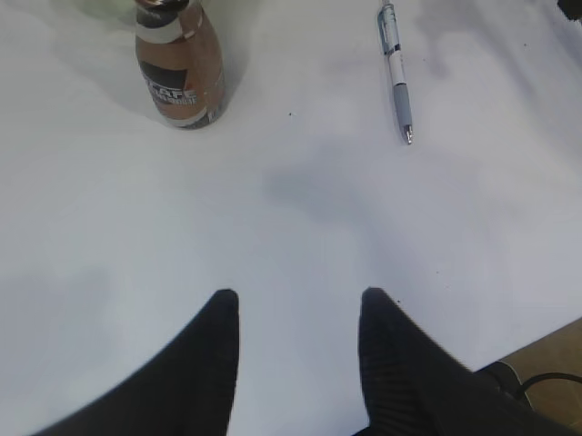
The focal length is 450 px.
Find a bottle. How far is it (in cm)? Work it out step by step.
Position in the image: (178, 54)
Endpoints: (140, 67), (221, 58)
Apparent size = √((221 - 140)² + (67 - 58)²) = 81 px
Physical size ≈ 5.5 cm
Depth = focal length · physical size / apparent size = 450 · 5.5 / 81 = 30.6 cm
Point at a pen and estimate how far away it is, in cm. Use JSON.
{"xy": [386, 17], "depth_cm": 41.2}
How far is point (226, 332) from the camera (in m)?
0.100
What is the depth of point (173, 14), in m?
0.256
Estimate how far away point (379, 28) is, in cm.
41.9
